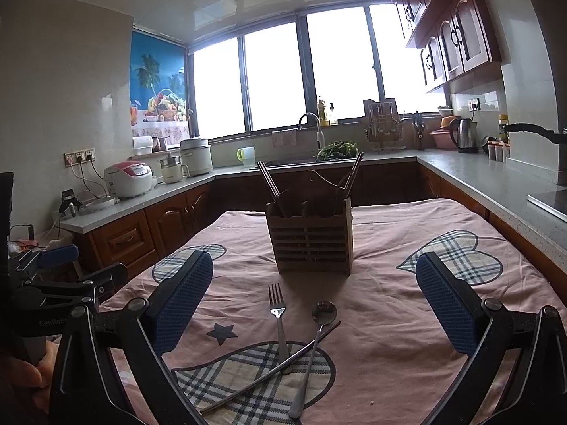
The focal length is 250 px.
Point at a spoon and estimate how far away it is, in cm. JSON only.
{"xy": [325, 311], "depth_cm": 30.2}
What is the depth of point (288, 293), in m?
0.38
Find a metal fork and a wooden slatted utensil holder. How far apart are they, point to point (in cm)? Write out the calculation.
Metal fork: pixel (279, 322), depth ≈ 30.8 cm
Wooden slatted utensil holder: pixel (312, 241), depth ≈ 42.5 cm
Gap in the image plane ≈ 10.7 cm
Depth gap = 42.5 − 30.8 = 11.7 cm
Total distance = √(gap in the image plane² + depth gap²) = √(10.7² + 11.7²) = 15.9 cm
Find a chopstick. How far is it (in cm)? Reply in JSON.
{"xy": [273, 372], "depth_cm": 21.6}
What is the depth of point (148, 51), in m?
1.70
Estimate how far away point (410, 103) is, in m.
2.05
